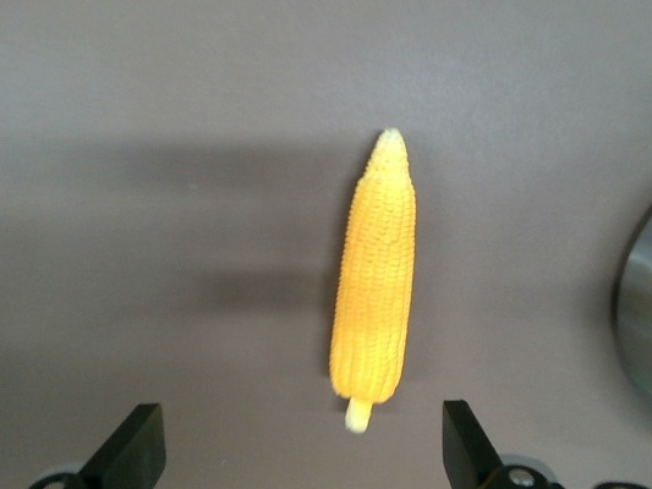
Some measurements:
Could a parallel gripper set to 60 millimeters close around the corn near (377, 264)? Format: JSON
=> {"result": true}
